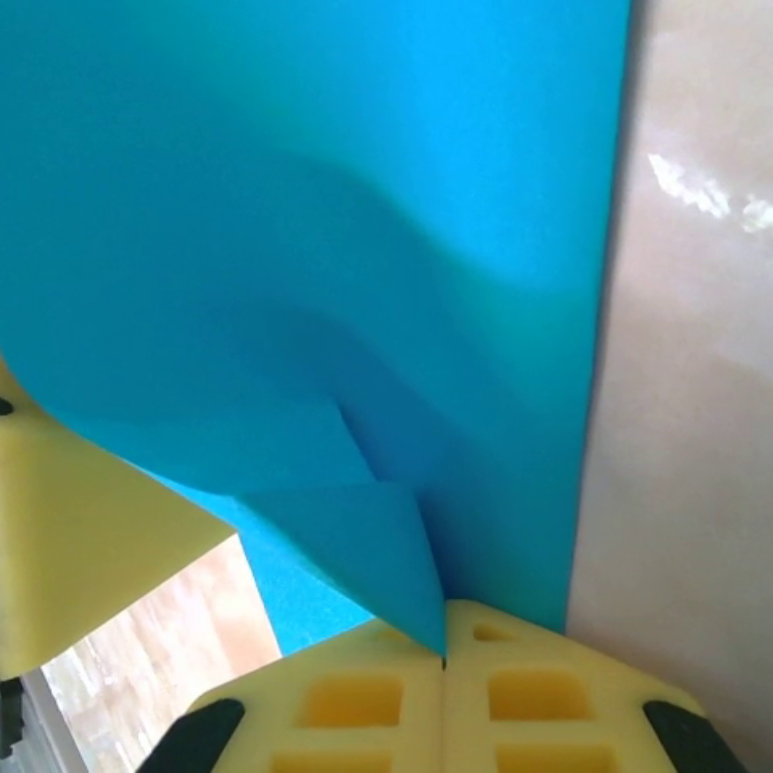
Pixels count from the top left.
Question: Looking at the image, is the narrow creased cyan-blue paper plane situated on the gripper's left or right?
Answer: Left.

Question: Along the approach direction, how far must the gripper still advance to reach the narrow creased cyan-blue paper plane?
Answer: 0.011 metres.

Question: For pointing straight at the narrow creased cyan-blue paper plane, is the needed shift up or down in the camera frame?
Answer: Up.

